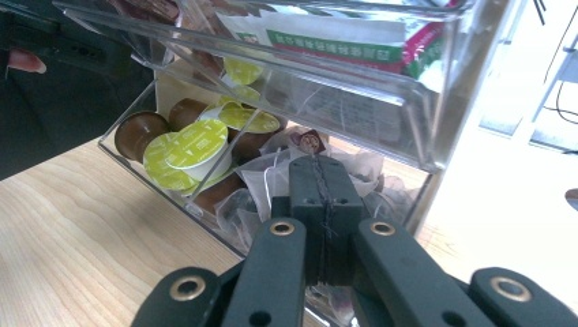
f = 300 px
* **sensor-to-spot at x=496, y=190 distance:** 0.309 metres.
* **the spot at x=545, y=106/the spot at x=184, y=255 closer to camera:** The spot at x=184, y=255.
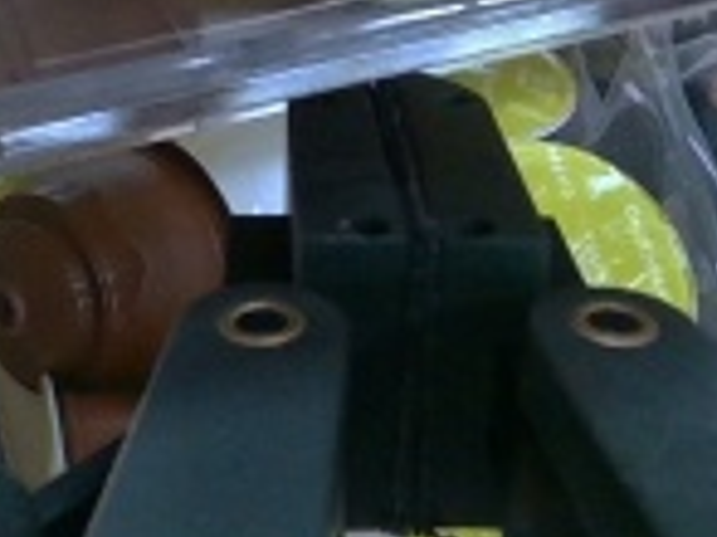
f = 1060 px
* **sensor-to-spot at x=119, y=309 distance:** 0.177 metres.
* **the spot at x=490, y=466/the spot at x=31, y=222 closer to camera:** The spot at x=490, y=466.
